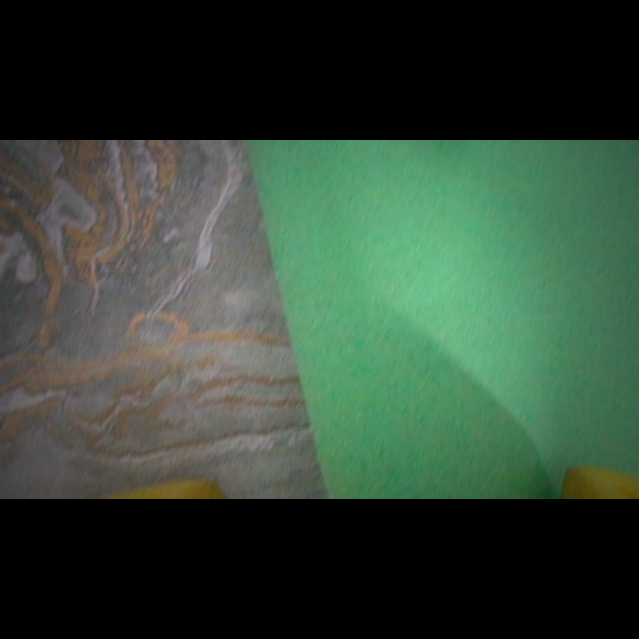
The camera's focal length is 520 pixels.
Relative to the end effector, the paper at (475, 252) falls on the right.
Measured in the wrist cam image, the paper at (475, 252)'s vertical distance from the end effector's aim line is 4.2 cm up.
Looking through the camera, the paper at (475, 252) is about 8.8 cm away.
